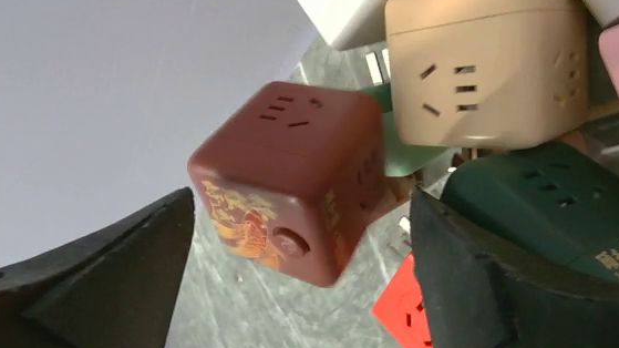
In top-left-origin pixel coordinates, is the y of the red cube located at column 288, row 176 minus the y of the red plug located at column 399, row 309 positive or negative?
Answer: negative
If the red plug were shoved sideways into the red cube located at column 288, row 176, which side of the red plug would take the hit, right or left, as the camera sees it?
Answer: left
Is pulling the red cube located at column 288, row 176 to the right in the photo a way to move it away from the red plug?
Answer: no
If a ripple spread out evenly in all directions from the camera, which object would it pass second, the red plug or the red cube located at column 288, row 176?
Answer: the red plug
If they were exactly equal in size, which would fill more of the frame: the red cube located at column 288, row 176 or the red plug?
Answer: the red cube
